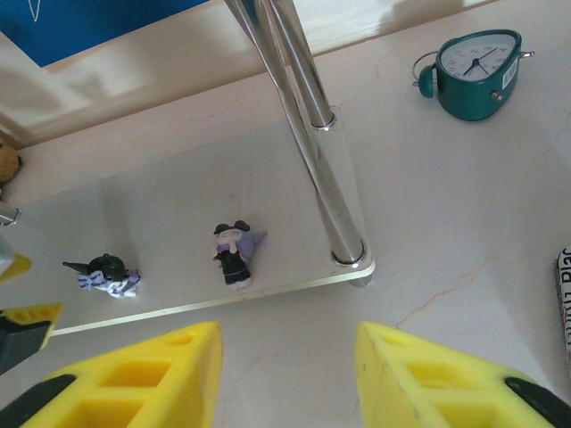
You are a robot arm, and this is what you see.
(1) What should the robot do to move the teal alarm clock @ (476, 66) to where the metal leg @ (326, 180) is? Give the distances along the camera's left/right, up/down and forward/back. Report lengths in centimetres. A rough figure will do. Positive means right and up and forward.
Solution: (-18, -14, -16)
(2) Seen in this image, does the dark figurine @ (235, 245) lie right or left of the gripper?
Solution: left
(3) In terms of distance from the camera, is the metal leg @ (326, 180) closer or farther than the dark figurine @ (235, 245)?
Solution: closer
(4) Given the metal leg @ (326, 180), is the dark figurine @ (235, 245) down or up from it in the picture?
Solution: down
